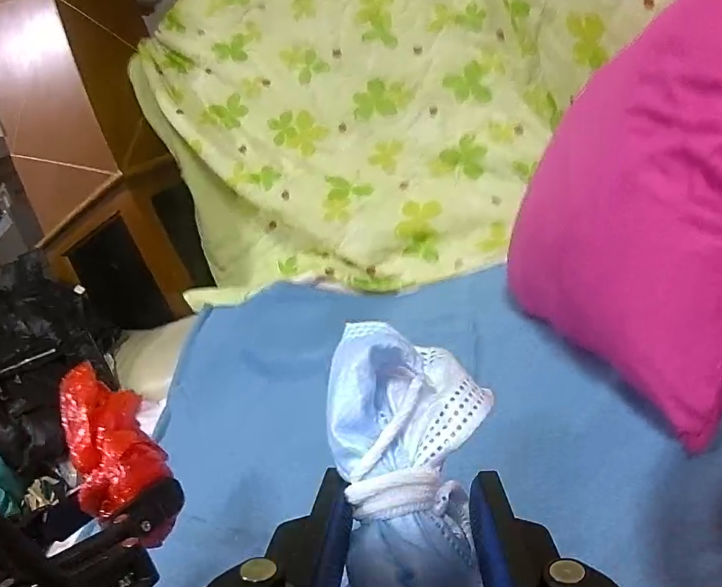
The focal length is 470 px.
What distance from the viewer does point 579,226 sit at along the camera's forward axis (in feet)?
1.111

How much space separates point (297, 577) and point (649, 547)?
24.3 centimetres

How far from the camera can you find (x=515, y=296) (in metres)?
0.529

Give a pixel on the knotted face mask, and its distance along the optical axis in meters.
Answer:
(402, 421), 0.104 meters

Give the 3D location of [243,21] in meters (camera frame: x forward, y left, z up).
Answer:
(0.972, 0.291, 0.657)

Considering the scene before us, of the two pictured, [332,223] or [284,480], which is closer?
[284,480]

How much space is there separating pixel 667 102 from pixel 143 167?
1074 millimetres

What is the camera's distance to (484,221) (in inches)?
32.77

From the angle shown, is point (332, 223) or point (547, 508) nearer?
point (547, 508)

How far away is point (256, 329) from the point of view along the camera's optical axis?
72.5 cm

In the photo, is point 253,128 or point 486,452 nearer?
point 486,452

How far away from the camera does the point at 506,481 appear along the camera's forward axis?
0.990ft

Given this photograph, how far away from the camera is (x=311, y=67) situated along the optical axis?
3.157ft

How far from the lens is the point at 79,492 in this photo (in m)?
0.203

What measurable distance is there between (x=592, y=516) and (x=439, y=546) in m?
0.213

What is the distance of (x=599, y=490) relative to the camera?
261 mm

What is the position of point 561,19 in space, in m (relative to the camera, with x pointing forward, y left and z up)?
(0.608, -0.299, 0.449)

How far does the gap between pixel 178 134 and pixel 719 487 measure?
3.969 ft
